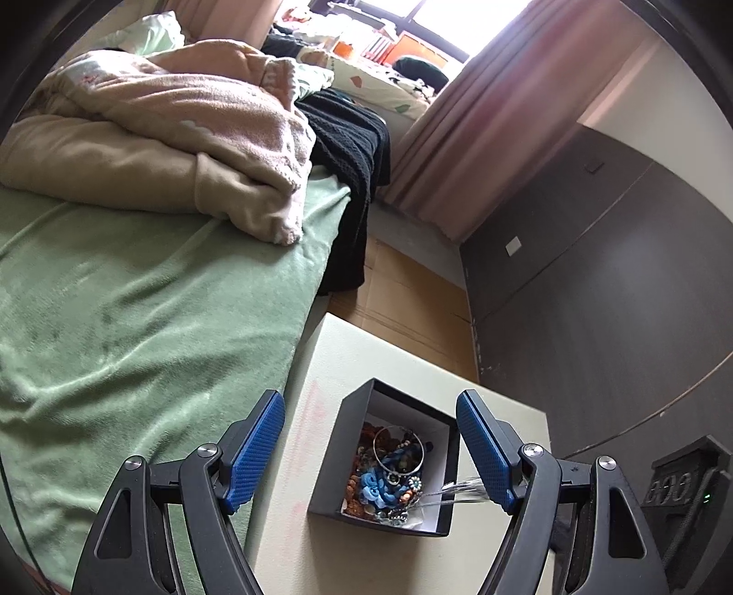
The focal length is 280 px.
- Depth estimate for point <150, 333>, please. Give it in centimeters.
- It's 19.1 cm away.
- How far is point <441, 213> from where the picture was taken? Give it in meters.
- About 1.500 m.
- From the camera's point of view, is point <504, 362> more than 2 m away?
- no
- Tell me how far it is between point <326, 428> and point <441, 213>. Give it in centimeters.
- That's roughly 151.3 cm.
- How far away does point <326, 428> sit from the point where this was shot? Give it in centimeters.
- 23.5 cm, roughly.
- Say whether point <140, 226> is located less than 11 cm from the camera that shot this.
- no
